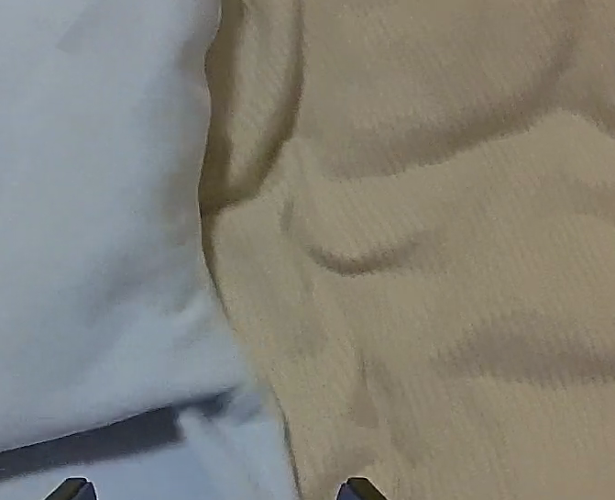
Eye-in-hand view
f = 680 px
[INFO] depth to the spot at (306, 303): 21.8 centimeters
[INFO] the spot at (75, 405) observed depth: 19.5 centimeters
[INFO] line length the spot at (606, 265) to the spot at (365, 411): 9.6 centimeters
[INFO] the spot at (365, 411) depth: 20.3 centimeters
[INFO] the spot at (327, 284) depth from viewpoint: 22.2 centimeters
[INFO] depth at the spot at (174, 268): 21.3 centimeters
